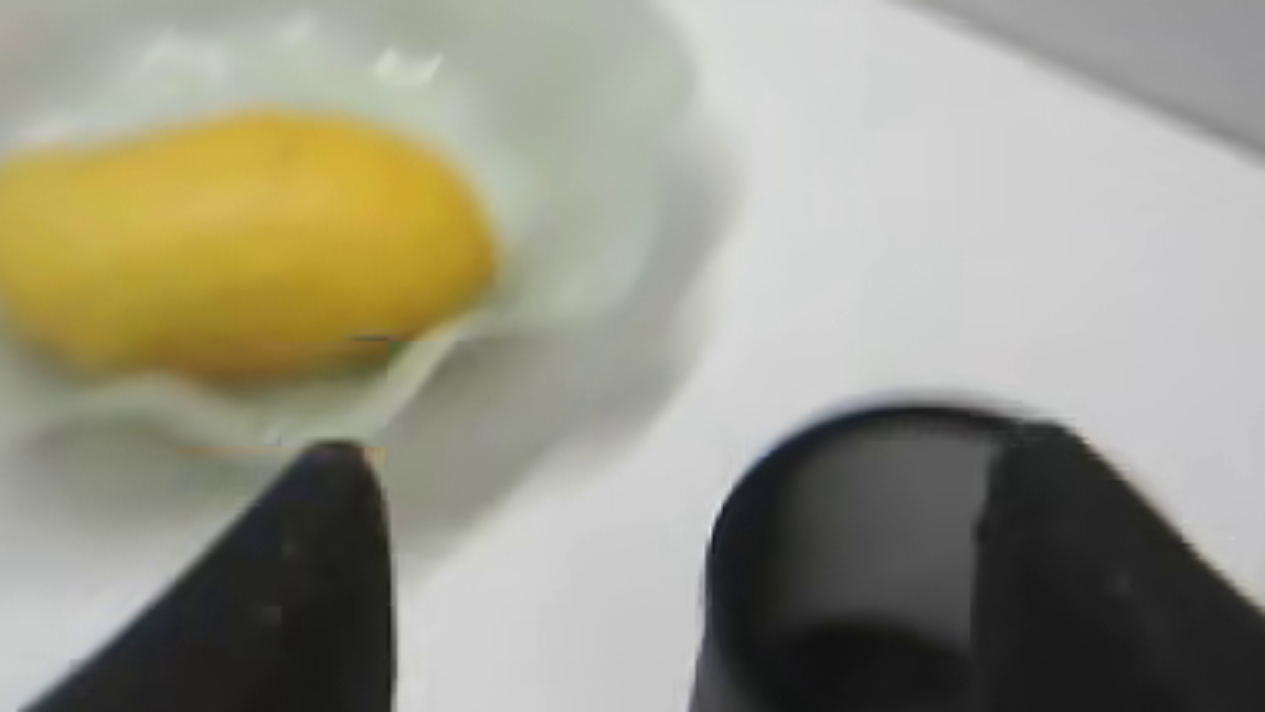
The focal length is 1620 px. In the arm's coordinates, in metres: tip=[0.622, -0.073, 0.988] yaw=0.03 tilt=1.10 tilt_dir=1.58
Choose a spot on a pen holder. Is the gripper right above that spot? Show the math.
Pen holder: at (856, 683)
Where the gripper would land: below the image
Gap right in the image ≈ 0.041 m
Gap up in the image ≈ 0.074 m
Image right, in the arm's axes = (cos(yaw), sin(yaw)) = (cos(0.03), sin(0.03)) = (1.000, 0.030)
Image up, in the arm's axes = (-sin(yaw), cos(yaw)) = (-0.030, 1.000)
Move = gap right × image right + gap up × image up = 0.041 × (1.000, 0.030) + 0.074 × (-0.030, 1.000) = (0.039, 0.075) m
Goal = tip + move = (0.622, -0.073) + (0.039, 0.075) = (0.661, 0.002) m
Distance to move = √(0.039² + 0.075²) = 0.085 m
Lined up (within 0.02 m)? 0.085 ≥ 0.02, so no
